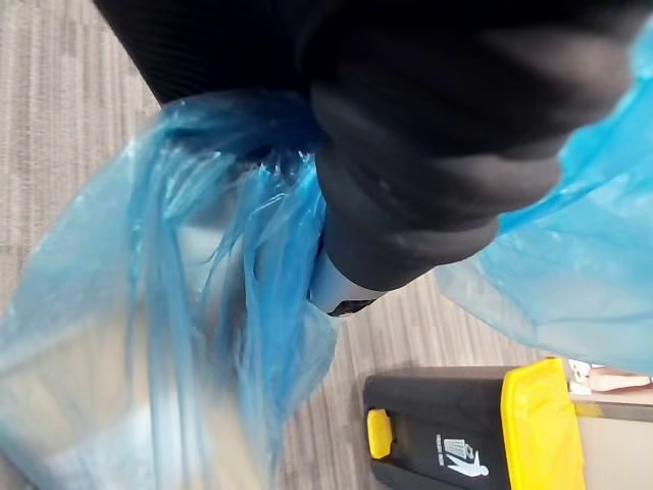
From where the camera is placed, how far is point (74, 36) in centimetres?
59.9

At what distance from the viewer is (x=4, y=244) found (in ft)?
1.568

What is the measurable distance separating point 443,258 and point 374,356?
94.6 centimetres

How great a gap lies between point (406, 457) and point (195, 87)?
0.967 m

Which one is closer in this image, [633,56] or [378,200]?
[633,56]

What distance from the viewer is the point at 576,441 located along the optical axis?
0.742 m

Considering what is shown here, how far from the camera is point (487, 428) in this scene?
2.035ft

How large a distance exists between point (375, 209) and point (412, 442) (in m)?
0.902

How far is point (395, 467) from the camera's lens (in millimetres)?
822

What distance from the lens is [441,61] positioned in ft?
0.153

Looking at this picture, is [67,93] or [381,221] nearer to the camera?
[381,221]

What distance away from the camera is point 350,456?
0.830 meters

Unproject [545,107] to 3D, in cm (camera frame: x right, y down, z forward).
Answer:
(3.3, -2.3, 4.8)

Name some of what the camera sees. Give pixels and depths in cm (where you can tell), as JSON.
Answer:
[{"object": "trash can", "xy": [479, 434], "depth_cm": 63.5}, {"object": "bunched blue bag", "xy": [153, 307]}]

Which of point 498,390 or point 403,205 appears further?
point 498,390

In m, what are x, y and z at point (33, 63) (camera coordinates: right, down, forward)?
(-0.547, -0.348, 0.546)

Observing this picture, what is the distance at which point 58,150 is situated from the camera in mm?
549

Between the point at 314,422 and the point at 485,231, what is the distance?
0.828 meters
